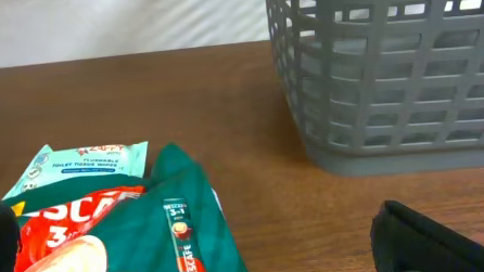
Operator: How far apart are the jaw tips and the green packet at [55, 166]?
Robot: 0.269 meters
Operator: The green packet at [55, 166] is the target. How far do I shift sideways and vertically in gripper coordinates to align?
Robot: 0.136 meters to the left; 0.128 meters down
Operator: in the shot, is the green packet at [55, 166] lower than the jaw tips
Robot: no
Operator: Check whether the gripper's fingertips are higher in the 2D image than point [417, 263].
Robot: yes
